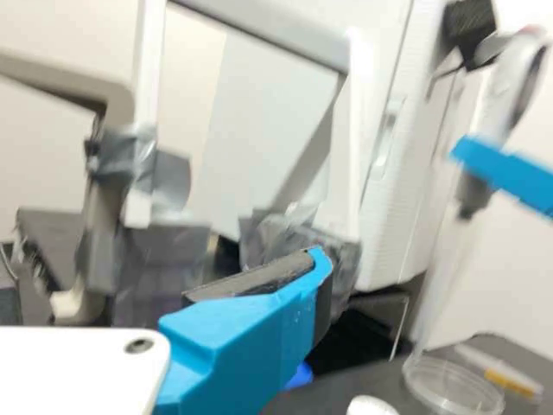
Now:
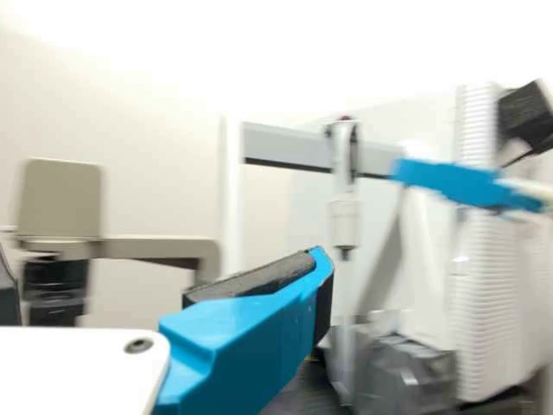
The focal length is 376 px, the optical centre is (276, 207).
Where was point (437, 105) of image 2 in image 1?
[390, 0]
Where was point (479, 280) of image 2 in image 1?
[392, 186]
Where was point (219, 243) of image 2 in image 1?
[134, 92]
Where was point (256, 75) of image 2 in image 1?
out of view
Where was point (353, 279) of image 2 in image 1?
[275, 177]
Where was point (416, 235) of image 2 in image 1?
[344, 133]
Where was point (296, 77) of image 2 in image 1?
out of view
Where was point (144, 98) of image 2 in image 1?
out of view
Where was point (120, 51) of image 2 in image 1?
out of view
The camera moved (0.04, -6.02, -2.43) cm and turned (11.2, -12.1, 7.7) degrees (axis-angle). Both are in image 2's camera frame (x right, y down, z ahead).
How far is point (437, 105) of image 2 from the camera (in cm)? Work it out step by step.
Same point in image 1: (390, 0)
Lens distortion: small
Without the rotation = (390, 0) rotated by (-11.2, 12.1, -7.7) degrees = (444, 57)
Parallax in y = 57 - 105 = -48 px
Pixels from centre = 57 - 207 = -150 px
Depth = (focal length · move down - pixels from centre · move ahead) / parallax = (376 · (-6.02) - (-150) · (-2.43)) / (-48) = (-2263.52 - 364.5) / (-48) = -2628.02 / (-48) = 54.8 cm
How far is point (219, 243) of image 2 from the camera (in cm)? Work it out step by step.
Same point in image 1: (134, 92)
Lens distortion: small
Without the rotation = (134, 92) rotated by (-11.2, 12.1, -7.7) degrees = (214, 186)
Parallax in y = 186 - 243 = -57 px
Pixels from centre = 186 - 207 = -21 px
Depth = (focal length · move down - pixels from centre · move ahead) / parallax = (376 · (-6.02) - (-21) · (-2.43)) / (-57) = (-2263.52 - 51.03) / (-57) = -2314.55 / (-57) = 40.6 cm
